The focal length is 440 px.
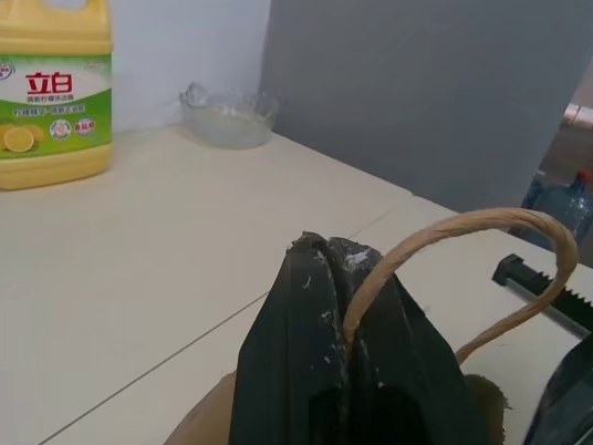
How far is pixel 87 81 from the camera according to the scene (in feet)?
1.50

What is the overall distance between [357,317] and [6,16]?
0.47 metres

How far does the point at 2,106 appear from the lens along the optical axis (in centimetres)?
40.9

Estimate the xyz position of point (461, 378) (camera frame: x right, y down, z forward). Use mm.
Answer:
(23, 22, 62)

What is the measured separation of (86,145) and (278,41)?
47.4 cm

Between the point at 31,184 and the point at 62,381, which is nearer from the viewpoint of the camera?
the point at 62,381

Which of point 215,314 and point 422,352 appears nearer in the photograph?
point 422,352

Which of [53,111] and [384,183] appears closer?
[53,111]

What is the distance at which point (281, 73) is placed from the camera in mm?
849

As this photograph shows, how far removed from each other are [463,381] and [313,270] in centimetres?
2.9

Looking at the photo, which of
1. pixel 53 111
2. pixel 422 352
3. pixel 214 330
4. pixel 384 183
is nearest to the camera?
pixel 422 352

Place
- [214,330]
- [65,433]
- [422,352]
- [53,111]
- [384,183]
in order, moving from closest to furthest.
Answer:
[422,352] < [65,433] < [214,330] < [53,111] < [384,183]

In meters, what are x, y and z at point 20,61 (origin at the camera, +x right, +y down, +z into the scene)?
(-0.261, -0.153, 0.402)

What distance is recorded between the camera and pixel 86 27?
1.436 ft

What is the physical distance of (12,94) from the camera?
41.0 cm

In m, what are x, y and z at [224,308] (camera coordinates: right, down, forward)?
(-0.060, 0.071, 0.363)

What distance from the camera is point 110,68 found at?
18.76 inches

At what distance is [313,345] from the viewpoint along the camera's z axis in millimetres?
61

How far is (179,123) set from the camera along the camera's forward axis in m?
0.75

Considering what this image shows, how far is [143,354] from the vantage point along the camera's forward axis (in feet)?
1.00

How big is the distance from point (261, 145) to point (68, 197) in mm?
344

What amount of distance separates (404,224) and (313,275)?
51.4 centimetres
